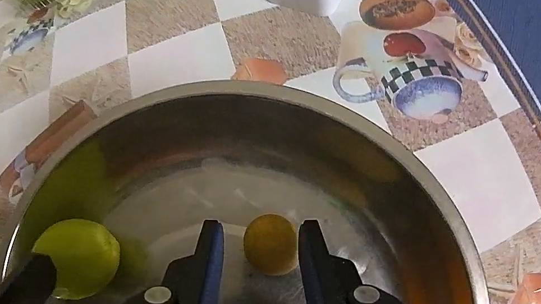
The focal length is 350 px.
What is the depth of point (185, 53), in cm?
20.6
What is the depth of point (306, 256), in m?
0.10
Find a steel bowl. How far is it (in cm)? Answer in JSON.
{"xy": [232, 153], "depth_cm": 16.8}
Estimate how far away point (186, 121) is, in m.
0.16
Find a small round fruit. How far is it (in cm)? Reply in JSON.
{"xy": [270, 236], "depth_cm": 13.5}
